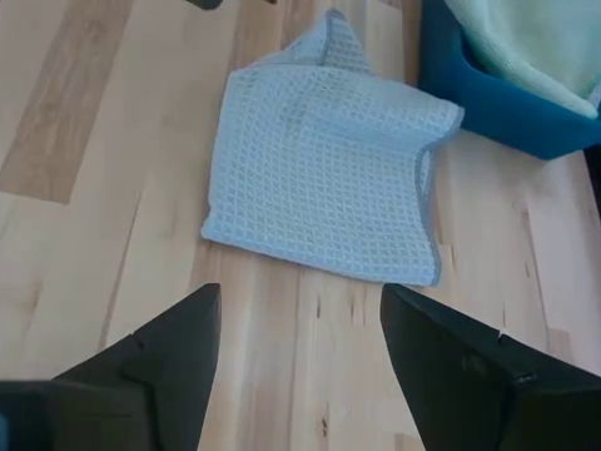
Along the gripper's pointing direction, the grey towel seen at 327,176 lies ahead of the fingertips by 231 mm.
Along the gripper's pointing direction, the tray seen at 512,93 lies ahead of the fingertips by 265 mm.
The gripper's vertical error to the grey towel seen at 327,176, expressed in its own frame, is 22 mm down.
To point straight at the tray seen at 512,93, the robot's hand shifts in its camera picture up.
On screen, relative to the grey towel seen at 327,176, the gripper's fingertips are lower.
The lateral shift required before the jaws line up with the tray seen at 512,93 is 200 mm right.
